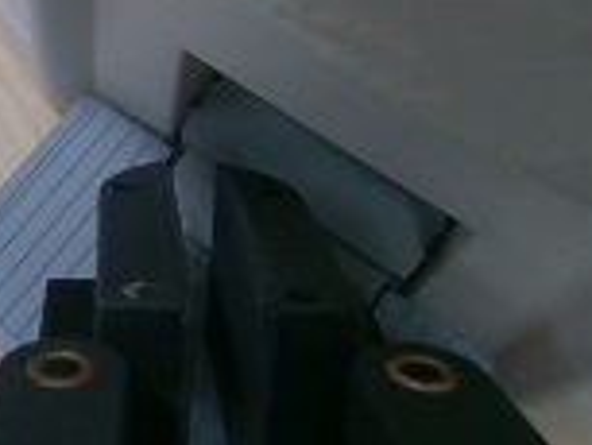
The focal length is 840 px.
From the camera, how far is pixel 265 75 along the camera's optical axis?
0.081 meters

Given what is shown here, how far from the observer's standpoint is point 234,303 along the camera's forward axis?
0.085m

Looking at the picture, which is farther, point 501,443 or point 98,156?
point 98,156

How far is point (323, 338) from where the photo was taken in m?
0.074

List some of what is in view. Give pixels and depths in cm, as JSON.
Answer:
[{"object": "grey foot pedal", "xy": [36, 234], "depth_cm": 9.3}]

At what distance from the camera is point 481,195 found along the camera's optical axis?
0.080 meters

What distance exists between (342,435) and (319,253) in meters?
0.016

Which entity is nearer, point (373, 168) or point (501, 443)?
point (501, 443)

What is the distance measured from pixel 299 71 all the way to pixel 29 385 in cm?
3.7

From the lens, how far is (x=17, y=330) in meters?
0.089

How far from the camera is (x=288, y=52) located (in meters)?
0.076

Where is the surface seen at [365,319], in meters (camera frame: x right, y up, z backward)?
(0.005, -0.008, -0.075)

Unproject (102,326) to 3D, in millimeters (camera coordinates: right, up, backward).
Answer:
(-17, -9, -71)

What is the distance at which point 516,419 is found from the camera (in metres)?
0.068

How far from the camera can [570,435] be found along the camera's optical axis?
120 millimetres

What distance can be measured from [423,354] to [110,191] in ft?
0.116

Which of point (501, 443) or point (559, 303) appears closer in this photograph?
point (501, 443)
